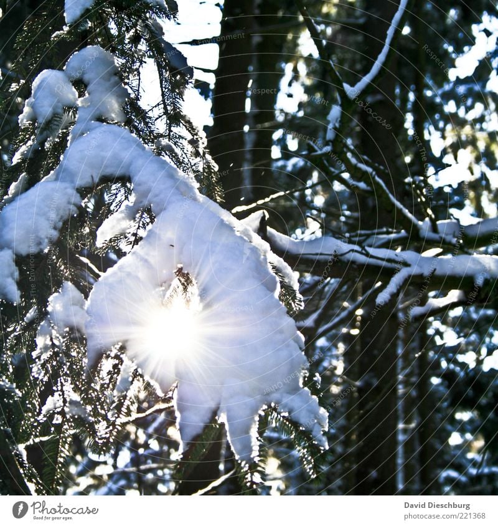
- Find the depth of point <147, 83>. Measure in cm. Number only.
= 144.5
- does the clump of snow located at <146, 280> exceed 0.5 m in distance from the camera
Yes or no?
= yes
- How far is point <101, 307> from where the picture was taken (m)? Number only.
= 1.178
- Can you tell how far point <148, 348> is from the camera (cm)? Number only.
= 121.8
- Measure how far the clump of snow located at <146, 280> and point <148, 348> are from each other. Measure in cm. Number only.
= 10.6
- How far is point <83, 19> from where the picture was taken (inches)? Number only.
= 54.6
